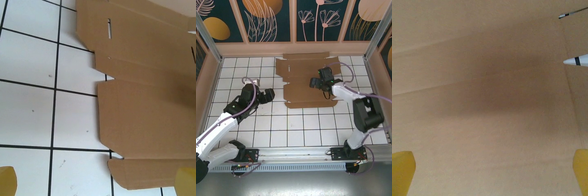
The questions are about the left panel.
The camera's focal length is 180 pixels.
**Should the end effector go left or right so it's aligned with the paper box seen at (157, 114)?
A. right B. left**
A

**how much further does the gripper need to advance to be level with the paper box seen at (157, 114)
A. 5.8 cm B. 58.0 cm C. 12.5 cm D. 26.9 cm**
D

